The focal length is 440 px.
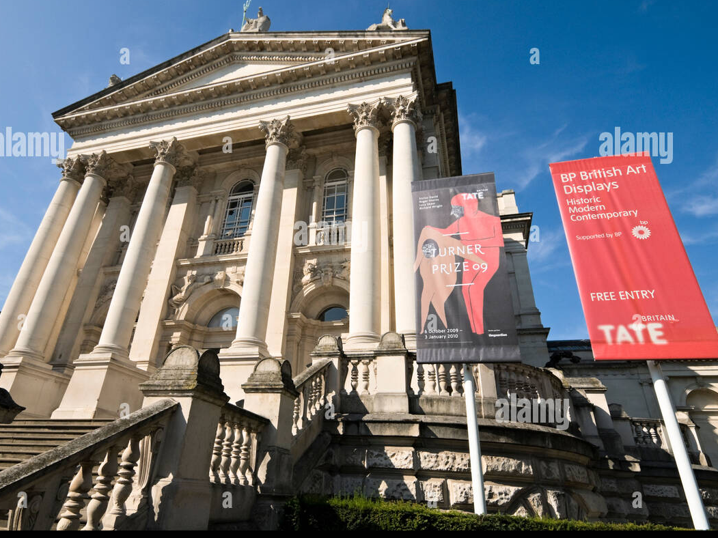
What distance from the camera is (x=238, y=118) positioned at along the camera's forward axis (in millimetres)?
18675

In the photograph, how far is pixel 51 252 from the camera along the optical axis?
59.3ft

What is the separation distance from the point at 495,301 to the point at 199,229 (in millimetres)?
15680

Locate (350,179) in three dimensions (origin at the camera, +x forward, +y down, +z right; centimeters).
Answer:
(1891, -384, -39)

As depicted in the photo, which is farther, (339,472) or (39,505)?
(339,472)

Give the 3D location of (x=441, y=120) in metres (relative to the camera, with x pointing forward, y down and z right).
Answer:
(20.73, -6.92, 3.79)

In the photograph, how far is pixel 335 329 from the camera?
53.7 ft

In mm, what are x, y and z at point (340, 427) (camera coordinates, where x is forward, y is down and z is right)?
(8377, 3003, -369)

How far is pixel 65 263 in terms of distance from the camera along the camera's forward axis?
17226 millimetres

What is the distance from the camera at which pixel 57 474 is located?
3.74m

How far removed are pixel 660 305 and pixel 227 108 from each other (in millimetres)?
17899

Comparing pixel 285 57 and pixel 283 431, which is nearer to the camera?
pixel 283 431

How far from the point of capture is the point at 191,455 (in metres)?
5.02

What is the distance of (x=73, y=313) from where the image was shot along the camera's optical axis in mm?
17908

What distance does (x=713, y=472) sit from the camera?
12.0 m

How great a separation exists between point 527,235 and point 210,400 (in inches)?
1065

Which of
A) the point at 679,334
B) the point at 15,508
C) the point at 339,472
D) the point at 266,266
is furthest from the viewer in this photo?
the point at 266,266

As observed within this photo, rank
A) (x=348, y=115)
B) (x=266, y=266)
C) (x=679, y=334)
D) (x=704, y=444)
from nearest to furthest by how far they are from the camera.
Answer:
(x=679, y=334) < (x=266, y=266) < (x=348, y=115) < (x=704, y=444)

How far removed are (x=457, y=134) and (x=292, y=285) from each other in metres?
12.0

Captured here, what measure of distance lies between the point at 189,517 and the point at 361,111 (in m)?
15.2

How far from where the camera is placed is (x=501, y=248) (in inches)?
303

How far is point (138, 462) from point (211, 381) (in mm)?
1188

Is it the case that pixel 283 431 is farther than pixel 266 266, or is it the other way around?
pixel 266 266
